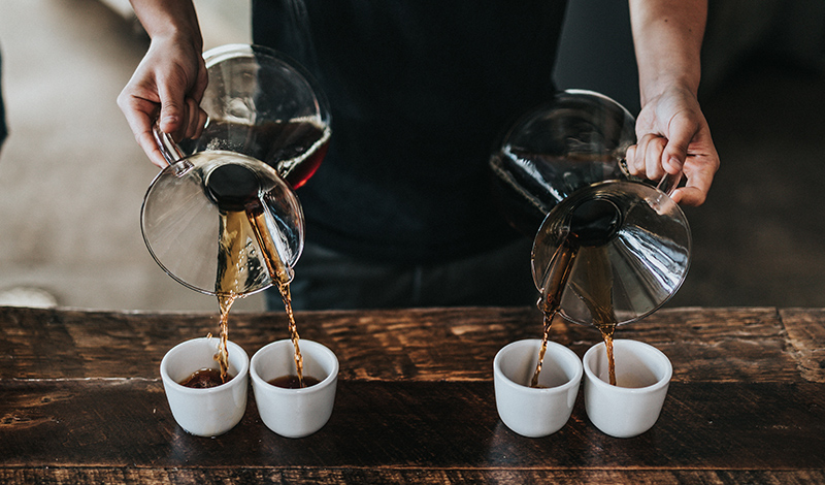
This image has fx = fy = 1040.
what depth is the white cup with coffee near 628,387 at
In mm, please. 879
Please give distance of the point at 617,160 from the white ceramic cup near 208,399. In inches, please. 15.0
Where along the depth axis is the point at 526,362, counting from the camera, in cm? 86.9
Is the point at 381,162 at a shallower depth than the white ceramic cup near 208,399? Nope
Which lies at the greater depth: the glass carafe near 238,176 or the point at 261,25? point at 261,25
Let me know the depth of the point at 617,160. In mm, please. 851
